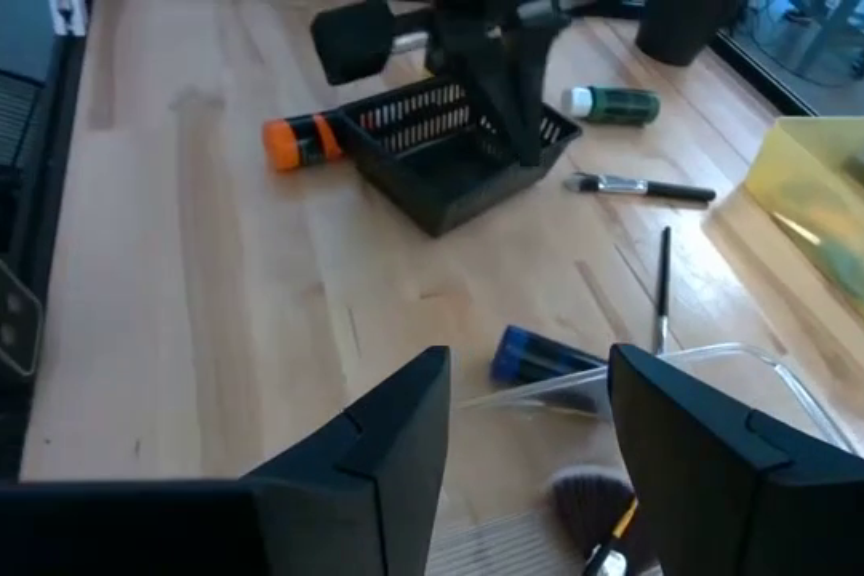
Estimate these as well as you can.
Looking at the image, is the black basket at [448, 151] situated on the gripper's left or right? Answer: With respect to the fingers, the black basket at [448, 151] is located on the left.
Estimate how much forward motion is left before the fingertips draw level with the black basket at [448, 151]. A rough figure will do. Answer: The along-axis distance from the fingertips to the black basket at [448, 151] works out to 0.35 m.
